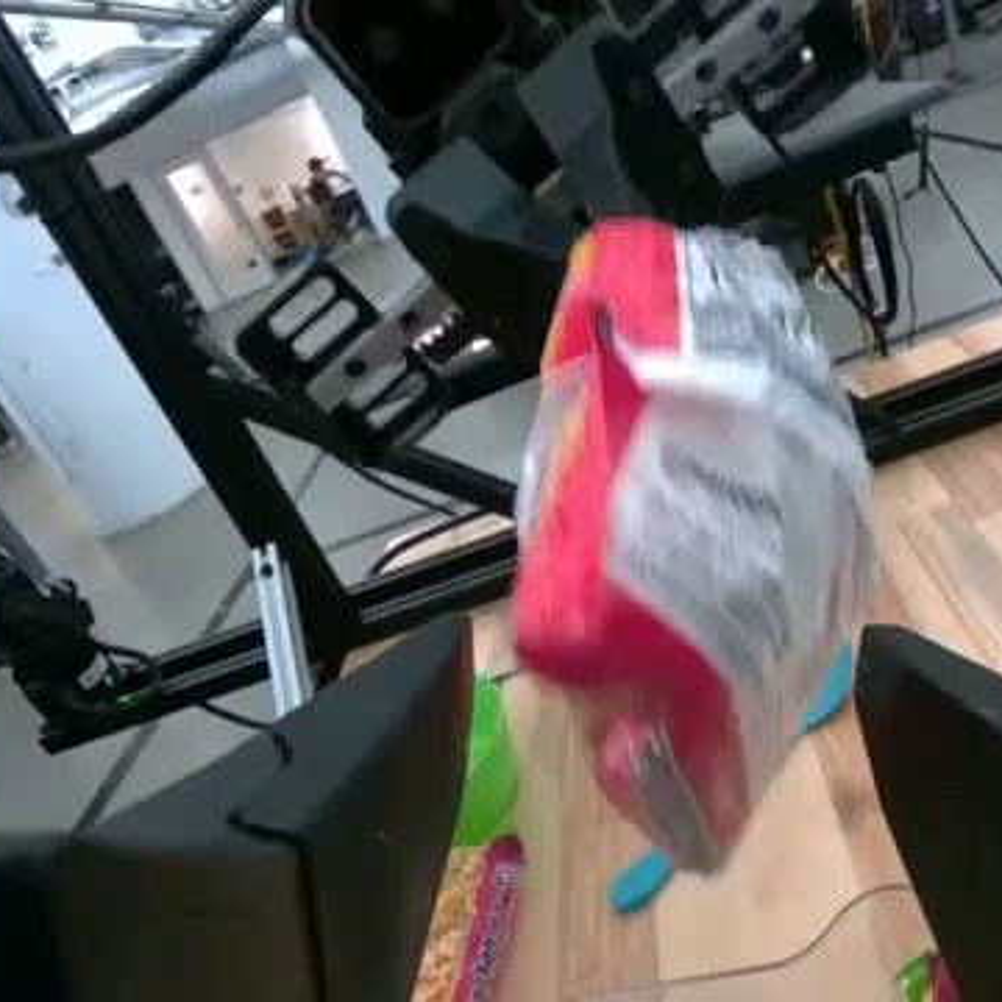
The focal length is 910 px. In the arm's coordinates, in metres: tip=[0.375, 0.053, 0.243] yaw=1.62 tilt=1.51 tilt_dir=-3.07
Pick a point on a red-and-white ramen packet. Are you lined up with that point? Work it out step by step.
Red-and-white ramen packet: pixel (700, 569)
Where the gripper would land, going straight down: (679, 674)
Offset right in the image ≈ 0.007 m
Offset up in the image ≈ 0.011 m
Image right, in the arm's axes = (cos(yaw), sin(yaw)) = (cos(1.62), sin(1.62)) = (-0.049, 0.999)
Image up, in the arm's axes = (-sin(yaw), cos(yaw)) = (-0.999, -0.049)
Move = offset right × image right + offset up × image up = 0.007 × (-0.049, 0.999) + 0.011 × (-0.999, -0.049) = (-0.011, 0.006) m
New position = tip + move = (0.375, 0.053) + (-0.011, 0.006) = (0.364, 0.059) m
Length of the move = √((-0.011)² + 0.006²) = 0.013 m
Lined up (within 0.02 m)? 0.013 < 0.02, so yes
